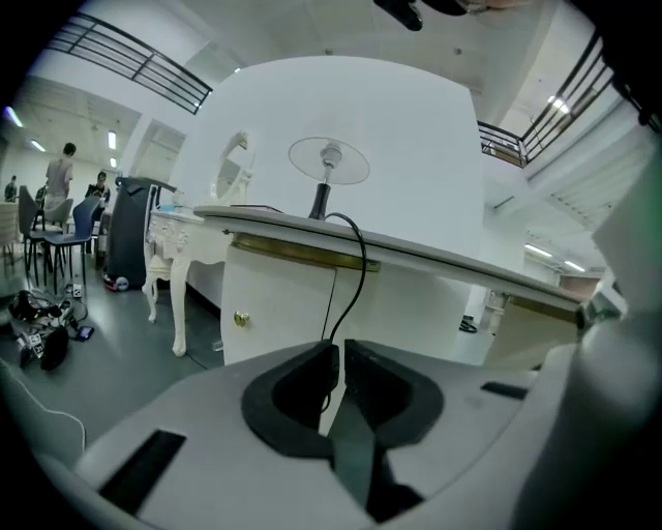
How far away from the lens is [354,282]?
0.277m

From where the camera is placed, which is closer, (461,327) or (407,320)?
(407,320)

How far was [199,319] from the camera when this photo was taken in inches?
39.00

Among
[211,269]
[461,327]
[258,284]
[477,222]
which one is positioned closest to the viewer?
[258,284]

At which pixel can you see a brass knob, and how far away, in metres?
(241,319), 0.226 metres

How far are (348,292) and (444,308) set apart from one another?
0.572m

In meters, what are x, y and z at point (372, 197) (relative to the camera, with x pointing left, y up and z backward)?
(-0.185, 0.318, -0.701)

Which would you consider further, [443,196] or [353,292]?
[443,196]

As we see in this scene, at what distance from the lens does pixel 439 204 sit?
0.611 m

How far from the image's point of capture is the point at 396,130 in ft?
2.155

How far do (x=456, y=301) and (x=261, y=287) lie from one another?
0.742 metres

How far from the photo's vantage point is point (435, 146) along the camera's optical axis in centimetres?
60.1

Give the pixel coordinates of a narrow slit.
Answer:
(342, 356)

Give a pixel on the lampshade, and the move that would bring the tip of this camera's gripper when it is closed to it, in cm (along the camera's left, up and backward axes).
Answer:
(328, 166), offset (2.2, 30.6, -25.6)

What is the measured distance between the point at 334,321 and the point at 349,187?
2.218 ft

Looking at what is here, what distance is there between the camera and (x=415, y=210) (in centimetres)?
64.4

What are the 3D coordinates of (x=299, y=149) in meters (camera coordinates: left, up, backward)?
(0.084, 0.279, -0.327)

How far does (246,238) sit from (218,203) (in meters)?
1.201

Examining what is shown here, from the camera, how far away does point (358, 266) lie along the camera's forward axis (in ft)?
0.915

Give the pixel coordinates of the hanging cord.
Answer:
[364,265]

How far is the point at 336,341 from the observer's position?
28.0 cm
